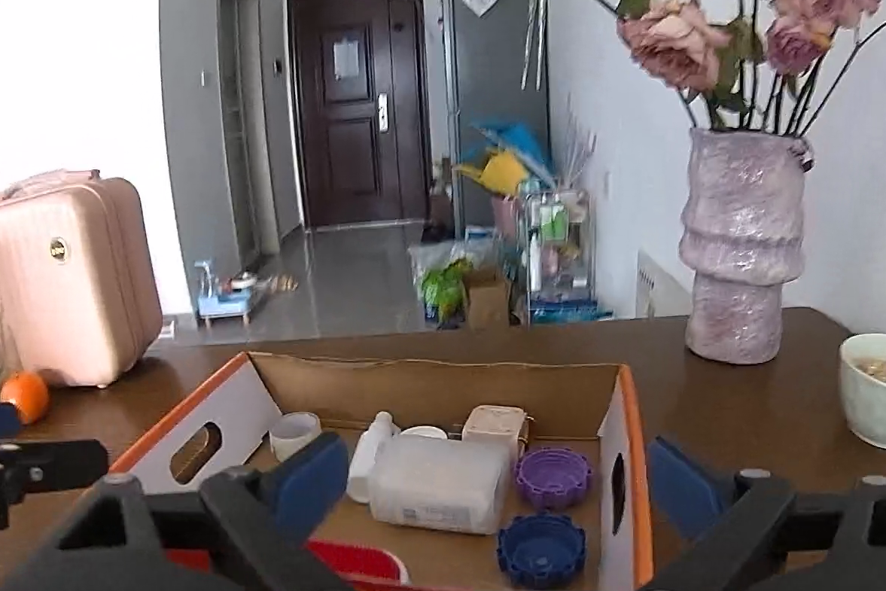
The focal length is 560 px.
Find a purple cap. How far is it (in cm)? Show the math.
Location: (552, 476)
Edges: (515, 479), (592, 479)
Size in the image = 592 - 515 = 77 px
Physical size ≈ 5.3 cm
Distance = focal length × physical size / size in the image = 560 × 5.3 / 77 = 38.5 cm
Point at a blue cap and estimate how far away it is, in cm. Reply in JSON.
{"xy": [540, 550], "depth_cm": 31.6}
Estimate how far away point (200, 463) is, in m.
0.38
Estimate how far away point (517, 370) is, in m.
0.43
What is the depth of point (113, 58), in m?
2.14
